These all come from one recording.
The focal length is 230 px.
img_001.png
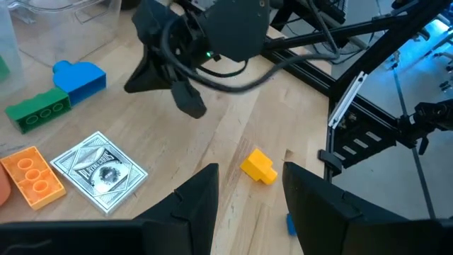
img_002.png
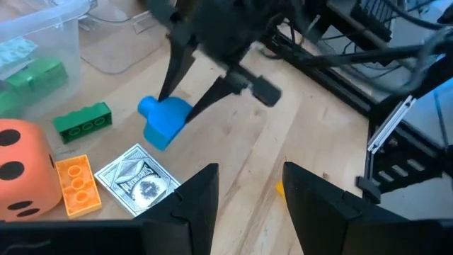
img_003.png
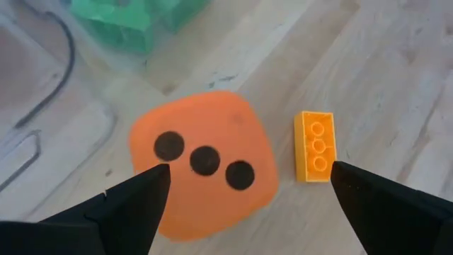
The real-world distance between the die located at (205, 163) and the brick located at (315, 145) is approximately 13 cm.
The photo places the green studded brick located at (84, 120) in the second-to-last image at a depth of 29 cm.
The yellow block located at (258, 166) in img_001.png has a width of 6 cm.
